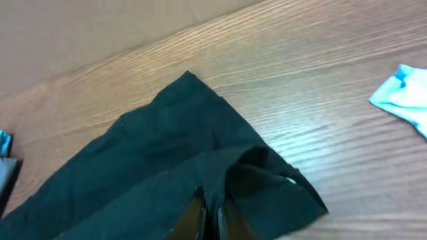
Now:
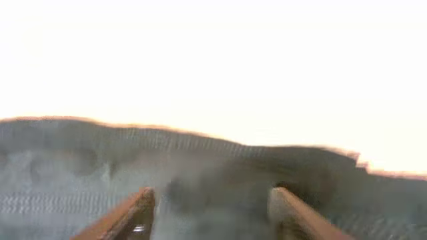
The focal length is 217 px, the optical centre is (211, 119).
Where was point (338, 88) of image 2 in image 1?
[263, 110]
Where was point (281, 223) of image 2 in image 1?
on the gripper
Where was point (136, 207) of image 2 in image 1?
on the gripper
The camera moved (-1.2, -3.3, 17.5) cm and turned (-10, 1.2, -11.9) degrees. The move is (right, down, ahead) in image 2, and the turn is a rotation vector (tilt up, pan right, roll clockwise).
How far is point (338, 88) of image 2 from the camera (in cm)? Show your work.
Match in image 1: (263, 110)
Lens distortion: small
Corrected for the turn = (263, 110) rotated by (10, -1.2, 11.9) degrees = (264, 83)
Disparity in x = 264 - 338 = -74 px
Pixels from centre = 264 - 211 = 53 px
Depth = (focal length × move right - pixels from centre × move ahead) / disparity = (217 × (-1.2) - 53 × 17.5) / (-74) = (-260.4 - 927.5) / (-74) = -1187.9 / (-74) = 16.1 cm
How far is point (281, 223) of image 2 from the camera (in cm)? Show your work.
Match in image 1: it moves with the camera, so can't triangulate
Depth ≈ 8.3 cm
